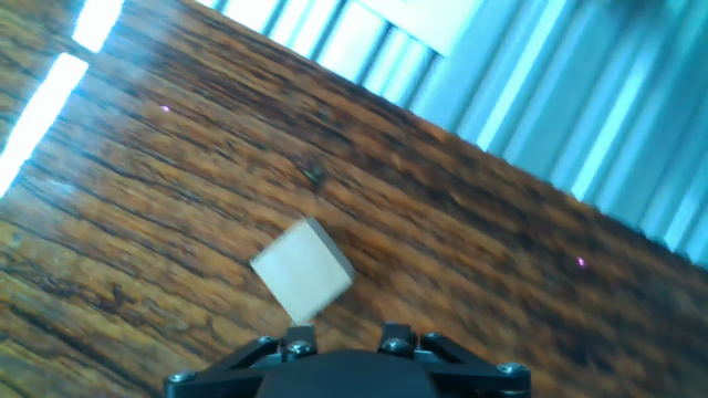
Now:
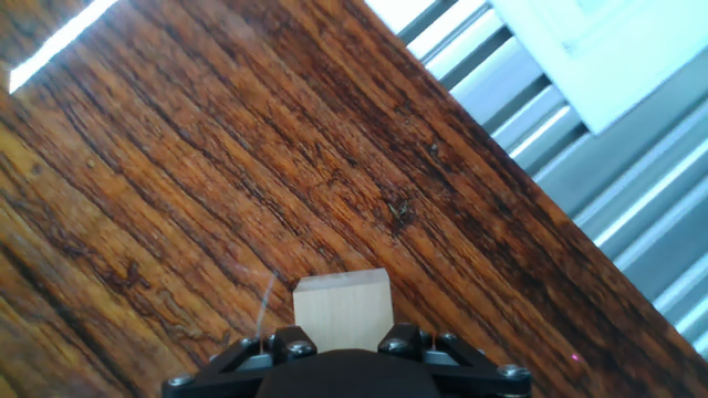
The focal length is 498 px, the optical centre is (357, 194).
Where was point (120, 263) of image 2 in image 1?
[105, 289]
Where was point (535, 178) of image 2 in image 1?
[412, 108]
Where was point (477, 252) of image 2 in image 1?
[386, 185]
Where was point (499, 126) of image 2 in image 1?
[367, 75]
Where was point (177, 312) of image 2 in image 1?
[163, 314]
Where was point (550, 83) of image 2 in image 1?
[394, 26]
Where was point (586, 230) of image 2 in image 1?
[469, 137]
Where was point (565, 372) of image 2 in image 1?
[492, 257]
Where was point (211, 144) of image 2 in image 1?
[144, 170]
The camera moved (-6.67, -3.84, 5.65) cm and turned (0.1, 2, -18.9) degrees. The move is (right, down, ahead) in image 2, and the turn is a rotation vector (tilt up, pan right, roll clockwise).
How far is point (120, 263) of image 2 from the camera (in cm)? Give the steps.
Match in image 1: (105, 289)
Lens distortion: small
With the camera's turn undone = (105, 289) rotated by (-0.1, -2, 18.9) degrees = (65, 200)
Disparity in y = 200 - 263 = -63 px
Pixels from centre = 200 - 194 = 6 px
Depth = (focal length * move down - pixels from centre * move ahead) / disparity = (498 * (-3.84) - 6 * 5.65) / (-63) = (-1912.32 - 33.9) / (-63) = -1946.22 / (-63) = 30.9 cm
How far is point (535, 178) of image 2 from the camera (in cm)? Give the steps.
Match in image 1: (412, 108)
Lens distortion: small
With the camera's turn undone = (412, 108) rotated by (-0.1, -2, 18.9) degrees = (419, 129)
Disparity in x = 419 - 535 = -116 px
Pixels from centre = 419 - 357 = 62 px
Depth = (focal length * move right - pixels from centre * move ahead) / disparity = (498 * (-6.67) - 62 * 5.65) / (-116) = (-3321.66 - 350.3) / (-116) = -3671.96 / (-116) = 31.7 cm
